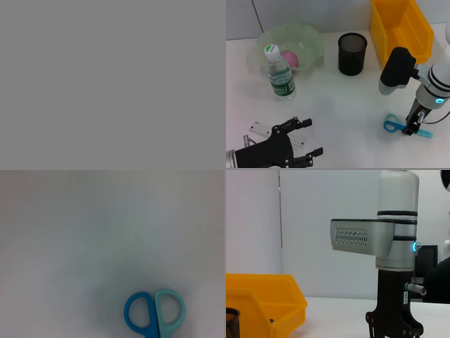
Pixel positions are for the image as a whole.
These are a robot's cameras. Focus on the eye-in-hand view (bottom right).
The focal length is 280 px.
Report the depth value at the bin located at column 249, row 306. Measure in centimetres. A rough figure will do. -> 46 cm
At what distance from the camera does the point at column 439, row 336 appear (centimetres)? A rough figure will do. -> 54 cm
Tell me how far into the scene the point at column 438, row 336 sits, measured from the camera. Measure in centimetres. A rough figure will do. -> 54 cm
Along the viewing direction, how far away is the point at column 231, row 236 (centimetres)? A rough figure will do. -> 68 cm
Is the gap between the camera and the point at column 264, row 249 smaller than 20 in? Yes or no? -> no
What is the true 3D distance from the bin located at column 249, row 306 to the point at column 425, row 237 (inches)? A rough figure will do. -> 88 in
